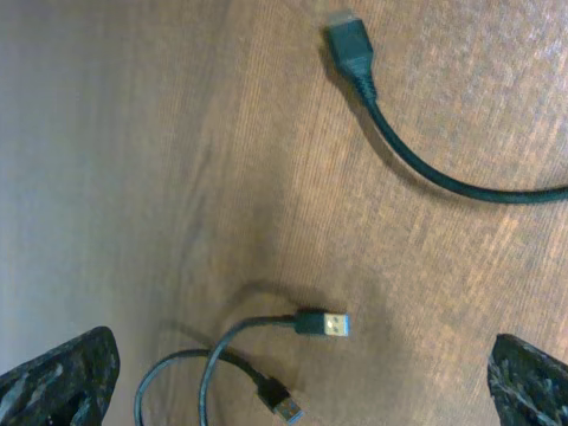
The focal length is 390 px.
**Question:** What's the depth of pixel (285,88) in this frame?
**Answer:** 22.9 cm.

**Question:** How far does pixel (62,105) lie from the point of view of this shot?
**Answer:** 36.7 cm.

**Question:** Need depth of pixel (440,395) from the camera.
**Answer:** 19.7 cm.

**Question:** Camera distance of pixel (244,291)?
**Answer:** 26.6 cm.

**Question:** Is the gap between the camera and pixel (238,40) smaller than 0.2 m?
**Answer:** No.

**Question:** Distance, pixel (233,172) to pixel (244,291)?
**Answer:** 8.2 cm.

